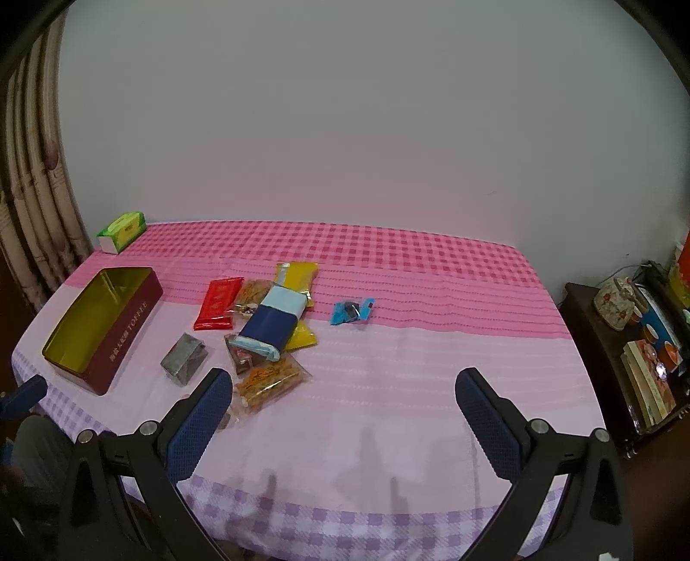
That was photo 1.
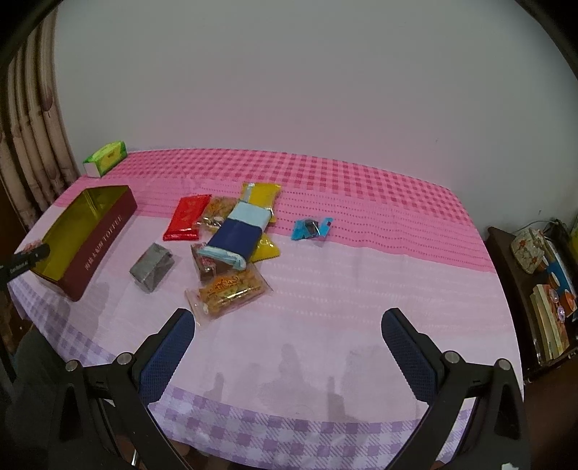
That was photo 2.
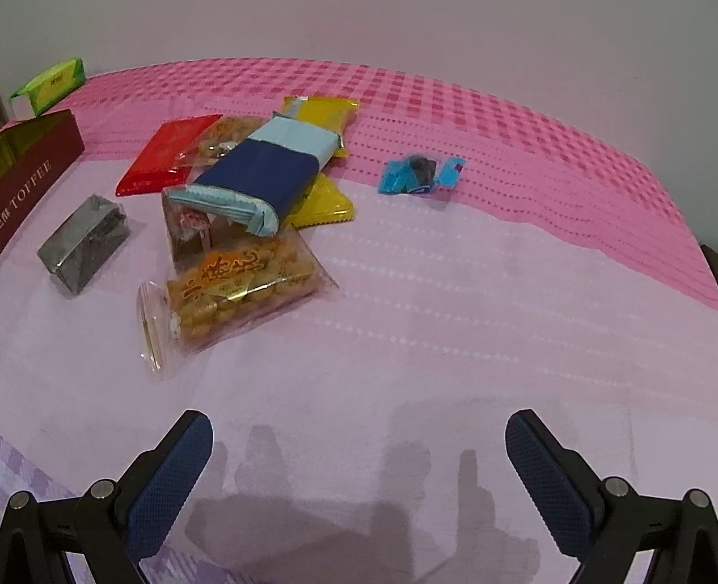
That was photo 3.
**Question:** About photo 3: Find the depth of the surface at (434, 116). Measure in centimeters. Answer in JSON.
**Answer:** {"value_cm": 32.9}

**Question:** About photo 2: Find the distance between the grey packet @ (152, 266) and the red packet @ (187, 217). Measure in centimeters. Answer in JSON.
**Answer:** {"value_cm": 11.3}

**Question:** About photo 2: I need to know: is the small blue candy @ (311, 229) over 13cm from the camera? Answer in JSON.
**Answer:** {"value": true}

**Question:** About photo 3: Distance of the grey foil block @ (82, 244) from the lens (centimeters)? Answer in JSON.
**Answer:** {"value_cm": 15.8}

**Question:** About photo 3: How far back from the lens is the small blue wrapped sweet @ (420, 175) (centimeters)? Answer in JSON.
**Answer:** {"value_cm": 23.1}

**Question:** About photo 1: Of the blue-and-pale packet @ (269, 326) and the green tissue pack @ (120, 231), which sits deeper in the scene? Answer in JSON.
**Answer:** {"value": "green tissue pack"}

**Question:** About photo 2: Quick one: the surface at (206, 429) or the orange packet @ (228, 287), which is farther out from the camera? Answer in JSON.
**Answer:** {"value": "orange packet @ (228, 287)"}

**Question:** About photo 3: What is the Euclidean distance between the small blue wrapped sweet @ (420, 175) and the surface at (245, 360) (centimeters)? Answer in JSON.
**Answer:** {"value_cm": 16.6}

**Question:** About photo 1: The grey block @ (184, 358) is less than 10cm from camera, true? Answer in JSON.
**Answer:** {"value": false}

